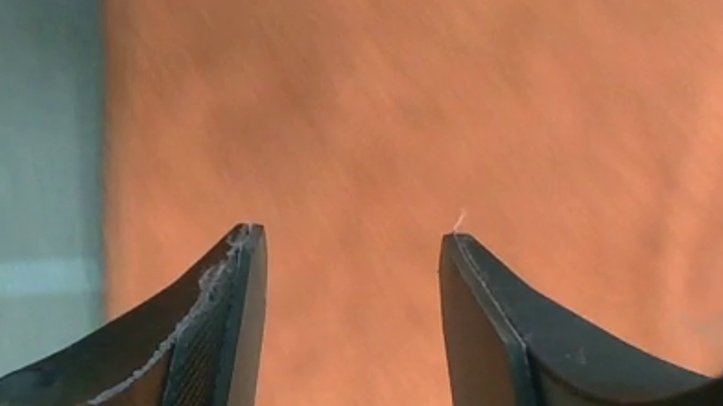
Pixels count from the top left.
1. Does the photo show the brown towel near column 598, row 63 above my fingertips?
Yes.
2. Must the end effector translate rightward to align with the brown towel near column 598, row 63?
Yes
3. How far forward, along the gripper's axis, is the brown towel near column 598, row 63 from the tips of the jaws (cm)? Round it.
About 9cm along the axis.
